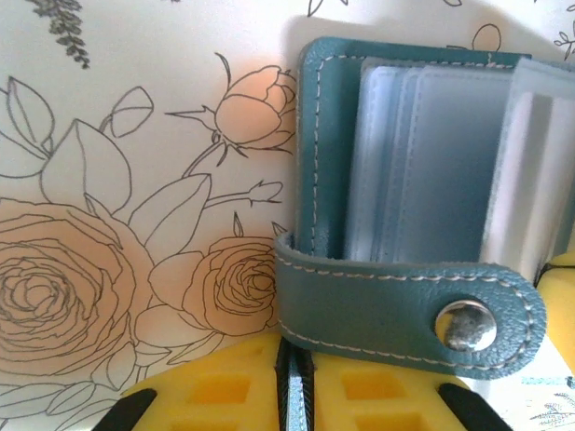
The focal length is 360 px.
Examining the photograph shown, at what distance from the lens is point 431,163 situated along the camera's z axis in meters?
0.076

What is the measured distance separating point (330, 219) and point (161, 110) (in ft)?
0.133

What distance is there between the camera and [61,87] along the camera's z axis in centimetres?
6.3

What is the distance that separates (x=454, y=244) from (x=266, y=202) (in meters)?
0.042

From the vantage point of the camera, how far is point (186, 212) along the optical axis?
0.076 meters

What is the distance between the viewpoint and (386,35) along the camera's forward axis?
78 millimetres

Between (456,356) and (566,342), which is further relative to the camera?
(566,342)

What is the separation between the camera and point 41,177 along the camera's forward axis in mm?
66

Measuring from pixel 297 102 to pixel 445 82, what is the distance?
0.030 metres

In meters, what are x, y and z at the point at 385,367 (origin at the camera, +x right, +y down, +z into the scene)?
(0.019, 0.029, 0.070)

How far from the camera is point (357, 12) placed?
7.5 centimetres

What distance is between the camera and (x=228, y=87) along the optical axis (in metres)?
0.072

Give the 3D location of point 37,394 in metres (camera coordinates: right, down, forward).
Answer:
(-0.053, 0.038, 0.078)

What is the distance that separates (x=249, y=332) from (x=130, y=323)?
0.027 m

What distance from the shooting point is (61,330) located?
0.075 m

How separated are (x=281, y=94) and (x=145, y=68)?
0.026 meters

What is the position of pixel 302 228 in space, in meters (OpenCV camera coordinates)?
(0.003, 0.003, 0.078)

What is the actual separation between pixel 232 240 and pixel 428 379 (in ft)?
0.156

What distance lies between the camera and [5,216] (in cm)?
6.6

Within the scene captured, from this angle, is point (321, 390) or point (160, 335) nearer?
point (321, 390)
